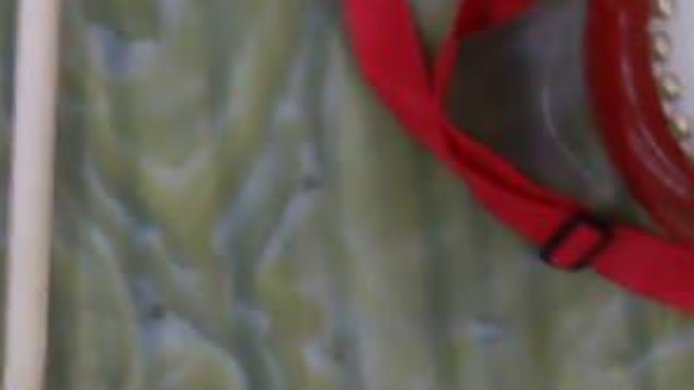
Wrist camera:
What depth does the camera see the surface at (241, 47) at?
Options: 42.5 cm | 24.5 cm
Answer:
42.5 cm
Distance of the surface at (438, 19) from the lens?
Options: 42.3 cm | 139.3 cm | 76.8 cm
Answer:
42.3 cm
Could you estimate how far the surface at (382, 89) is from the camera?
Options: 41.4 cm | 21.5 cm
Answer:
41.4 cm
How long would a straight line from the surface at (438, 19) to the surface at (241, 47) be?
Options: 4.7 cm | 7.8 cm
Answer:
7.8 cm
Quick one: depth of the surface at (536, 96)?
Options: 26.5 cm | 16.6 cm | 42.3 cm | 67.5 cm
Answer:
42.3 cm
